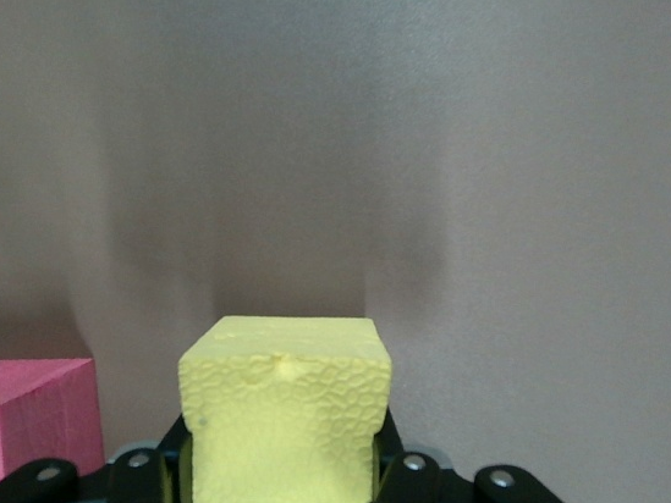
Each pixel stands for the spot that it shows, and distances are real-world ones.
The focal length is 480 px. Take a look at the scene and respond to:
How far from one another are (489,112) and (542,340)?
9.8 cm

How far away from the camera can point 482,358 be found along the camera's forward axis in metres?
0.205

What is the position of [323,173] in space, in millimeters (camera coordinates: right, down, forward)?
(-5, -33, 204)

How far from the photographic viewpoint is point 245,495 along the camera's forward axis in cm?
12.9

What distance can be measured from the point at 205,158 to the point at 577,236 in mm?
161

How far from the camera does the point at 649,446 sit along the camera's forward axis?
0.203 metres

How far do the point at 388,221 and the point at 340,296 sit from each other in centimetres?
3.8

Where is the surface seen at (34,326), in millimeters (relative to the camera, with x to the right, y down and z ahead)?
(-141, 35, 215)

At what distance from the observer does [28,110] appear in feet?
0.686

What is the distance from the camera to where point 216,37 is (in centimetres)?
20.3

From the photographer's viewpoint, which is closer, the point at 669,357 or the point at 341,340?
the point at 341,340

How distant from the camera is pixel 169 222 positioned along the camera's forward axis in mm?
209

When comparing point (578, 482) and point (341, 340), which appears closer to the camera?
point (341, 340)

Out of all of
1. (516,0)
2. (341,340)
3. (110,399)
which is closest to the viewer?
(341,340)

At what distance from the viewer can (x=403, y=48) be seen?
7.83 inches

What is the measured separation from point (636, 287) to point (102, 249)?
0.232 metres

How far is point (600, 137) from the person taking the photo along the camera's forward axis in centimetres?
19.7

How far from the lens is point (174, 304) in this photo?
8.31 inches

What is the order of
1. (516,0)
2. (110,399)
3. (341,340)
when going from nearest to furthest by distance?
(341,340) → (516,0) → (110,399)

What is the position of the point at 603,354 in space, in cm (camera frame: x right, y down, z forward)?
(11.3, 4.4, 20.2)

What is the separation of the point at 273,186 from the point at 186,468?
0.386 feet

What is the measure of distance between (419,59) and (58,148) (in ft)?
0.540

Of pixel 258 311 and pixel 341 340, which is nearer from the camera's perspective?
pixel 341 340
